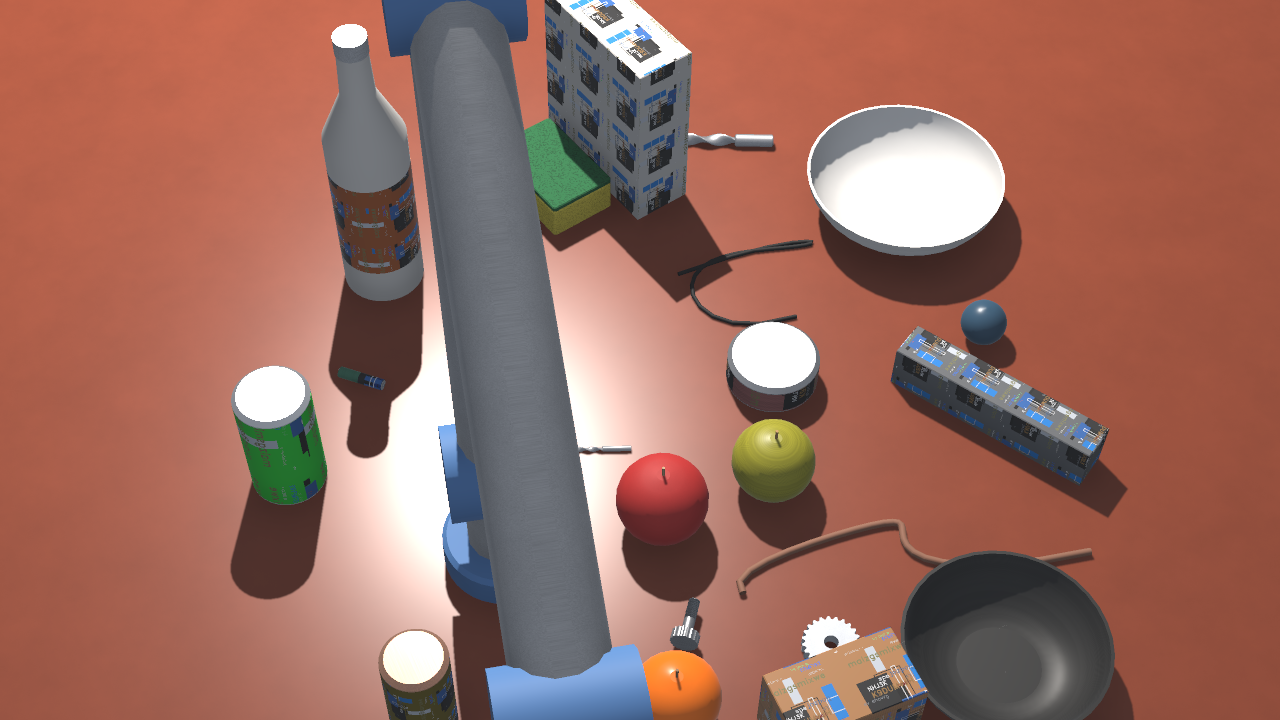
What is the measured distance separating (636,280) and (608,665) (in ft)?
2.552

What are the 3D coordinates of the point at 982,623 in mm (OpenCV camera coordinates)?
(288, 221, 1517)

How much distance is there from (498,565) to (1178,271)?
0.973m

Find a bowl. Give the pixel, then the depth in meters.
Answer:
(1007, 639), 1.508 meters

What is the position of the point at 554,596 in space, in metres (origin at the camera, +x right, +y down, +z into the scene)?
(-0.048, 0.134, 1.020)

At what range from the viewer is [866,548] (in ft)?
5.141

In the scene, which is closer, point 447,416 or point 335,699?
point 335,699

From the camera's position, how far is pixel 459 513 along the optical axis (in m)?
1.427

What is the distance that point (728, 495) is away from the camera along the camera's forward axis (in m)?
1.599

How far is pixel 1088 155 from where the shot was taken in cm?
186.6

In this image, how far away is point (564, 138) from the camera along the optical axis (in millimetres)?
1815

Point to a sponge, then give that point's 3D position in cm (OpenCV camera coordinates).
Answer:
(564, 178), at (-7.4, -17.9, 178.1)

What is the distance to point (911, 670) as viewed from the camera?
1413 millimetres

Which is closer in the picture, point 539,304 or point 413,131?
point 539,304

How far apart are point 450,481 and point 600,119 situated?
0.492 metres

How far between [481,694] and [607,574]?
6.04 inches

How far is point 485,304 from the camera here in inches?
41.80

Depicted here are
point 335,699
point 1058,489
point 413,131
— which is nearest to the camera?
point 335,699

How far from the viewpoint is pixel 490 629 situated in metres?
1.513
